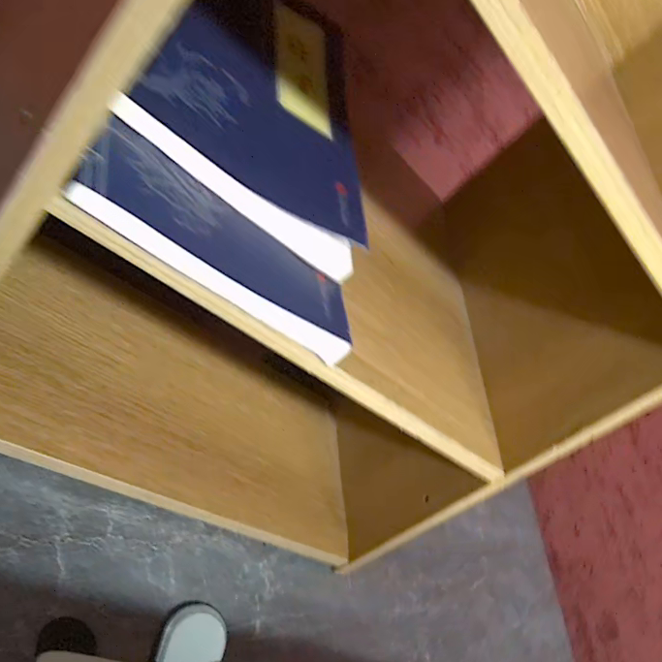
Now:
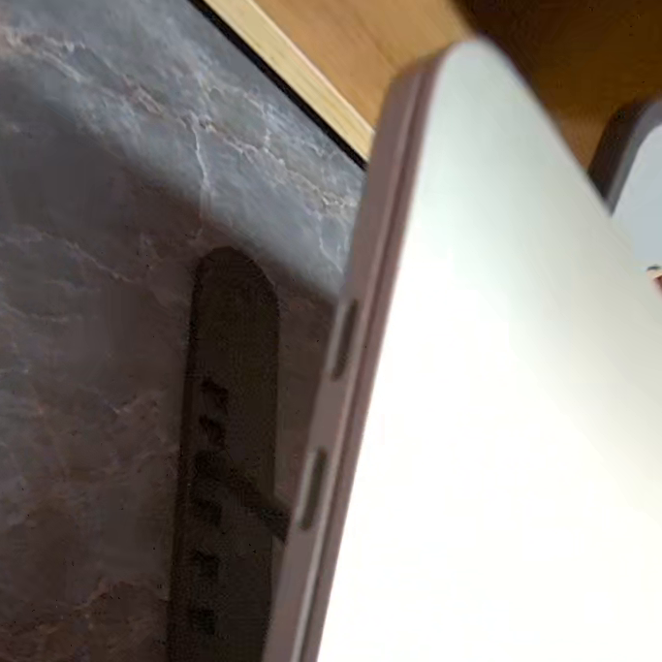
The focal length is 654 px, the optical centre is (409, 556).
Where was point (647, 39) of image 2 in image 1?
hidden
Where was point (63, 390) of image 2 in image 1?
out of view
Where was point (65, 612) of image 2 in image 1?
out of view
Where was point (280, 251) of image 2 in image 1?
[114, 594]
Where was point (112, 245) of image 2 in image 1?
out of view
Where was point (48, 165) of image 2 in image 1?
out of view
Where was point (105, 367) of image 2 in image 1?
out of view
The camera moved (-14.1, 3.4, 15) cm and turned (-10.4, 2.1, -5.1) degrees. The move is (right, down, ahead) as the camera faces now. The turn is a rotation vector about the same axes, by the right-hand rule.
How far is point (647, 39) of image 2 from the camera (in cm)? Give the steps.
Same point in image 1: hidden, so can't triangulate
Depth ≈ 35.3 cm
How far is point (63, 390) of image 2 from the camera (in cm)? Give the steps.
Same point in image 1: out of view, so can't triangulate
Depth ≈ 15.1 cm
